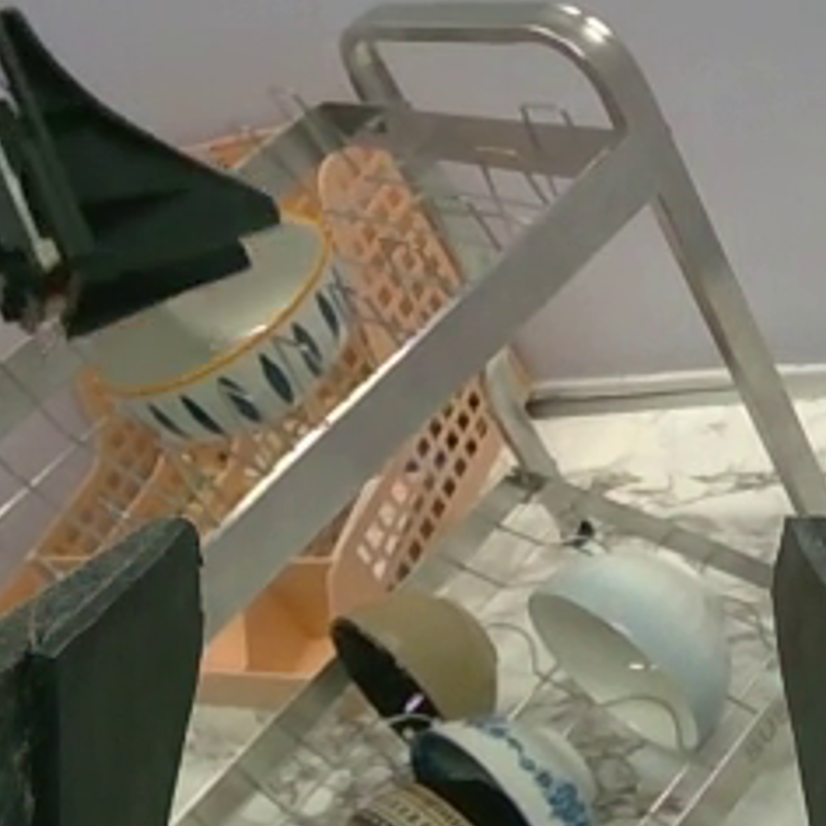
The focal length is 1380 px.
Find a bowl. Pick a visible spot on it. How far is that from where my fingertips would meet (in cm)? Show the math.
Where the fingertips would meet: pixel (489, 540), depth ≈ 14.9 cm
Bowl: pixel (239, 348), depth ≈ 52.0 cm
Forward = object depth − fingertip depth = 52.0 − 14.9 = 37.1 cm
Right of the fingertips ≈ -11.1 cm
Down from the fingertips ≈ -2.7 cm
Straight-line distance = √(forward² + right² + down²) = √(37.1² + (-11.1)² + (-2.7)²) = 38.8 cm
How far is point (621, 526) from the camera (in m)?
0.950
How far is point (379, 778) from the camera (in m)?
0.870
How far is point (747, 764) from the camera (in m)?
0.752
